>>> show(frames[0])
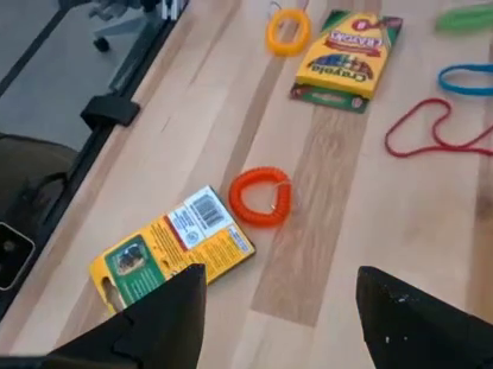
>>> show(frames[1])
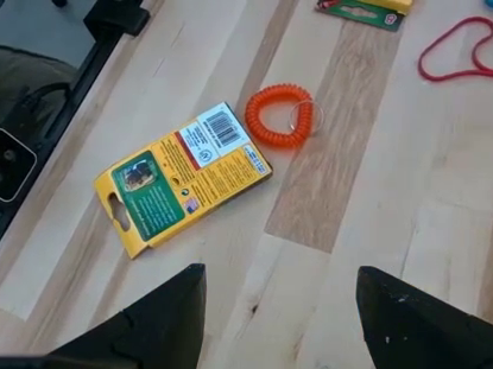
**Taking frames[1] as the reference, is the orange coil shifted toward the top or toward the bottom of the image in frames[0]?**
Toward the bottom.

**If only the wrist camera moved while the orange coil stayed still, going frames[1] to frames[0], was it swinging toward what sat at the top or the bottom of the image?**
The top.

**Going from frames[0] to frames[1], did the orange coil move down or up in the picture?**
Up.

